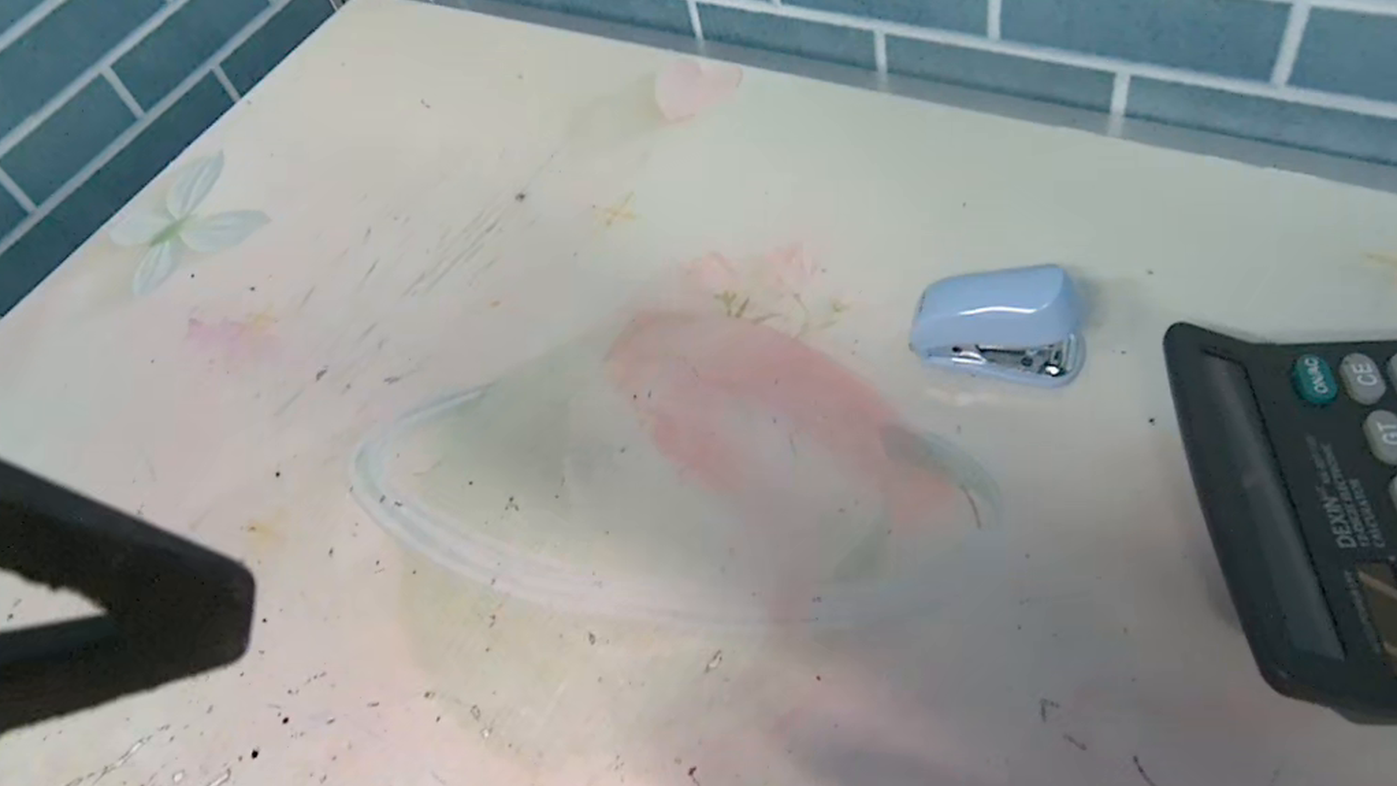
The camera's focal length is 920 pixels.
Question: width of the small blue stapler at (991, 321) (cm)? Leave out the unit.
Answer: 5.8

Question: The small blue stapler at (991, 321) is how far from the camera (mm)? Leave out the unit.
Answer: 340

